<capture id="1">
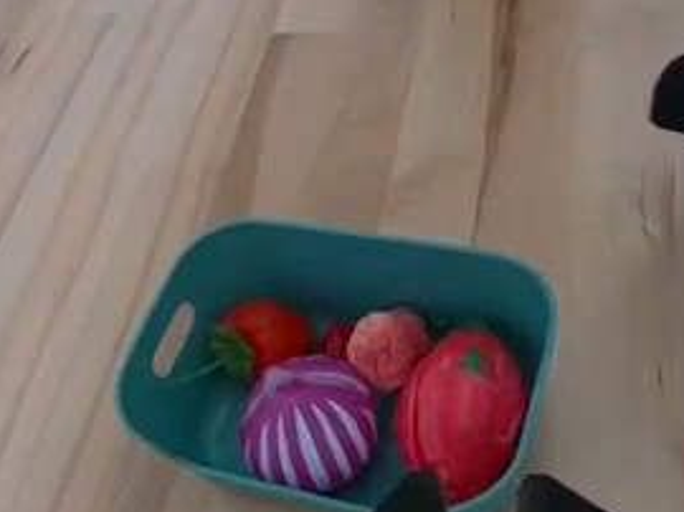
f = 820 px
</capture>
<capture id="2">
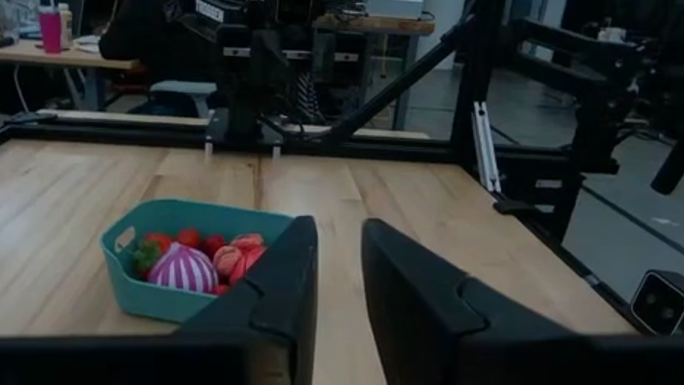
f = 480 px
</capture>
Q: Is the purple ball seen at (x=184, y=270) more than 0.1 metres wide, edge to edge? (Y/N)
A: N
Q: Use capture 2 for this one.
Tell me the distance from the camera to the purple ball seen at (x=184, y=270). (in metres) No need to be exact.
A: 0.37 metres
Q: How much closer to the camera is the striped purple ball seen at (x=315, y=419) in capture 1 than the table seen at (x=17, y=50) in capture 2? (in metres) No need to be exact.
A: 1.79 metres
